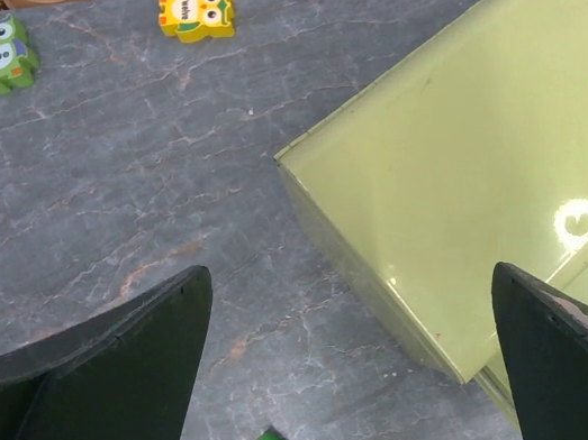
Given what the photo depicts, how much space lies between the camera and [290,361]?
41.5cm

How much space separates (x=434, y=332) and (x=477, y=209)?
0.066m

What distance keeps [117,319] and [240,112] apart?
1.276ft

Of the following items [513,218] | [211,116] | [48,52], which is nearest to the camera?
[513,218]

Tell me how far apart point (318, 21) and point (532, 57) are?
0.285 meters

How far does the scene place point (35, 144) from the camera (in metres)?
0.487

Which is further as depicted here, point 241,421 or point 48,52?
point 48,52

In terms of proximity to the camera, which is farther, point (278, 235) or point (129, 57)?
point (129, 57)

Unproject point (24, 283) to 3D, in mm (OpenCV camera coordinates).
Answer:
(-233, 55, 456)

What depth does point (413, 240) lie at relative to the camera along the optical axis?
0.778 feet

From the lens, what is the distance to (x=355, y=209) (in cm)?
23.9

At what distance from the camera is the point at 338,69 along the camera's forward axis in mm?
474

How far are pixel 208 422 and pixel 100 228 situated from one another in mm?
196

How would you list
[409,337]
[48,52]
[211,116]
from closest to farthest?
[409,337], [211,116], [48,52]

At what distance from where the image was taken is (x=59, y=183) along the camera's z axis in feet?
1.558

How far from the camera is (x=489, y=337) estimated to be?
232mm

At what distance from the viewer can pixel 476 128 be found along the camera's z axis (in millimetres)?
244

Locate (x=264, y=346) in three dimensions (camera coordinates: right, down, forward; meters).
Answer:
(-0.023, 0.108, 0.421)

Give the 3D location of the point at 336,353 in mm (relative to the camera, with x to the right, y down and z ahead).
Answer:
(37, 113, 412)

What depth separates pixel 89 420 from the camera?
0.279ft

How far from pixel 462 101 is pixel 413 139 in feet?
0.113

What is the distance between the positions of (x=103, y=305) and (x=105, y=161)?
0.438 feet
